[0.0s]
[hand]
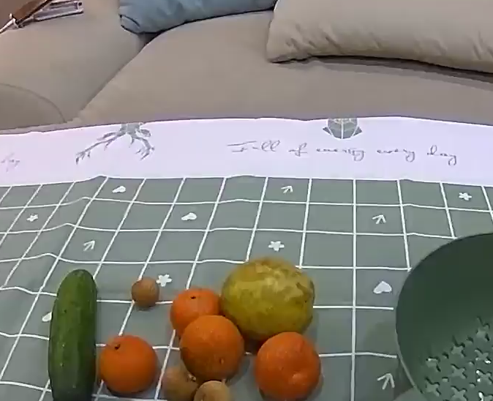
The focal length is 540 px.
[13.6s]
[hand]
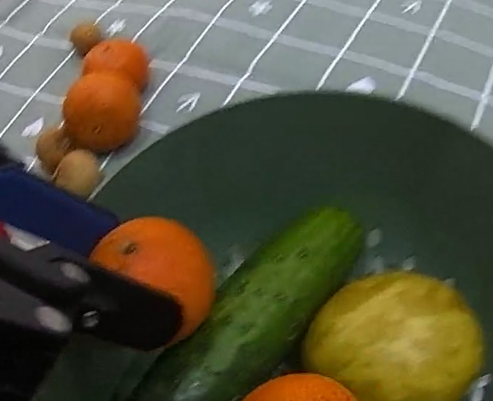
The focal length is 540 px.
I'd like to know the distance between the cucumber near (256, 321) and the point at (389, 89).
187 mm.
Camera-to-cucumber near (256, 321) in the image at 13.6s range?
196 mm.
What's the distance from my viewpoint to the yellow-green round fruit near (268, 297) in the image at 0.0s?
380 mm.
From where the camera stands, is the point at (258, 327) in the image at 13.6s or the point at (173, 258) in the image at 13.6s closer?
The point at (173, 258) in the image at 13.6s.
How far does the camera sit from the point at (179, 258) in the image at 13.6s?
167 mm.
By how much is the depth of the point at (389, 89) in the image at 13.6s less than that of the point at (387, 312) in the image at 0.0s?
101 mm.
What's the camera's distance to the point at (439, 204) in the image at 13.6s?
219 mm.
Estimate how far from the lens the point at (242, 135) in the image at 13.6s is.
225 mm.
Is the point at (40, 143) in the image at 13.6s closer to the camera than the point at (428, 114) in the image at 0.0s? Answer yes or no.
Yes.
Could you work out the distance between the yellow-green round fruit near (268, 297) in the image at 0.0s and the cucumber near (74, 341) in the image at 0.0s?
151 mm.
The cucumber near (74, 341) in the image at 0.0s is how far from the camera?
390 mm.
